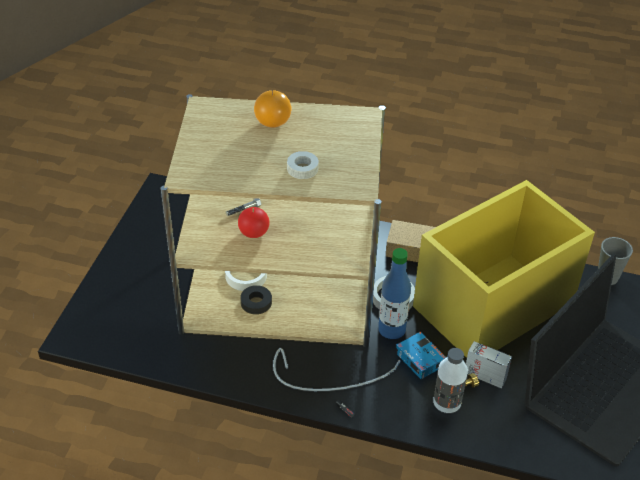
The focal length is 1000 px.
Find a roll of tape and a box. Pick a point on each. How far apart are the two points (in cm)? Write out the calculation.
Roll of tape: pixel (254, 293), depth ≈ 218.5 cm
Box: pixel (420, 355), depth ≈ 206.6 cm
Offset across the image ≈ 37.3 cm
Depth offset = 218.5 - 206.6 = 11.9 cm
Distance = sqrt(offset across the image^2 + depth offset^2) = sqrt(37.3^2 + 11.9^2) = 39.2 cm
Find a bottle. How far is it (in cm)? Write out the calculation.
Pixel: (395, 297)
Edge pixels: (382, 292), (409, 294)
Span in the image = sqrt((409 - 382)^2 + (294 - 292)^2) = 27 px
Actual span ≈ 5.5 cm
Depth = focal length * actual span / span in the image = 1000 * 5.5 / 27 = 203.7 cm
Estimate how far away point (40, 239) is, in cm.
331.0
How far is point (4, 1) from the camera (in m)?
3.77
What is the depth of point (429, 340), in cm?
213.2
